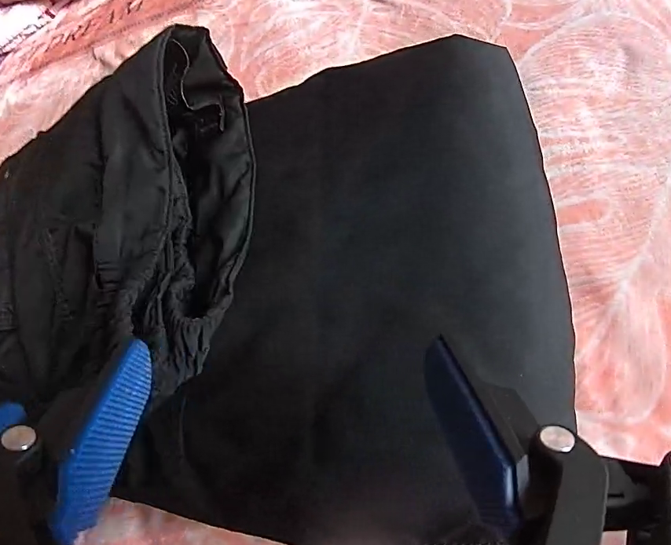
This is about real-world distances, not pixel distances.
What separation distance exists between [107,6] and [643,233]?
0.689 meters

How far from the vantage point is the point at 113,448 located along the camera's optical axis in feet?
0.300

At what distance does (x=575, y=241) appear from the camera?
0.210 m

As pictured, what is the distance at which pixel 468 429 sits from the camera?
89 millimetres

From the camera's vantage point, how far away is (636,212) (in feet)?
0.662

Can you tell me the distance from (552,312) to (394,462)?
7.5 cm

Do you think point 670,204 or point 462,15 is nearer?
point 670,204

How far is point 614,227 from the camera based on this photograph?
20.4 centimetres

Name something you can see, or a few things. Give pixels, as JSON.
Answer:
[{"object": "black pants", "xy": [364, 257]}]

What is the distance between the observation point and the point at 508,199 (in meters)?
0.171

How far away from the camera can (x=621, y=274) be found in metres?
0.194

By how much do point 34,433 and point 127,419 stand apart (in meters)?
0.029

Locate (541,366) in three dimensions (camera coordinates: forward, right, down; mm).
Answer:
(153, 70, 33)

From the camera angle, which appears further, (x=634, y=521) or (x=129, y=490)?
(x=129, y=490)

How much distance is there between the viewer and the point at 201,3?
0.435 meters

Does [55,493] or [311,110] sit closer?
[55,493]

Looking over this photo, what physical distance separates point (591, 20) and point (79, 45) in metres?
0.596

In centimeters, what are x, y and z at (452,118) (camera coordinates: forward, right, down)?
(18.6, 4.9, -6.1)
